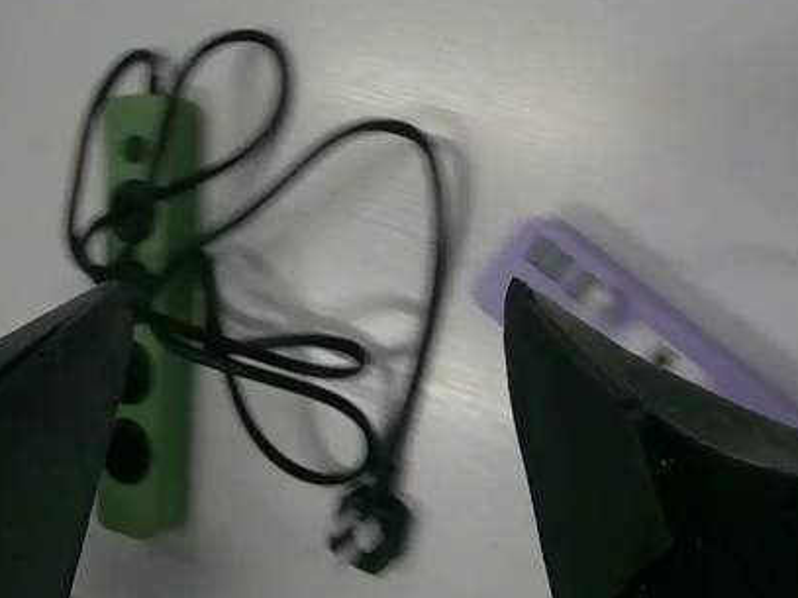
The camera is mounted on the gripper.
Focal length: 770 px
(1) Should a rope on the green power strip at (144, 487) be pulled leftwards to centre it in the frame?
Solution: No
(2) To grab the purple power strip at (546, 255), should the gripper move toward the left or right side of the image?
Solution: Right
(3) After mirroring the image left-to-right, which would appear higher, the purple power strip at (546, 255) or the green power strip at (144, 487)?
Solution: The purple power strip
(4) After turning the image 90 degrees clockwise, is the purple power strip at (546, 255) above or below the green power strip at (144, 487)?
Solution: Below
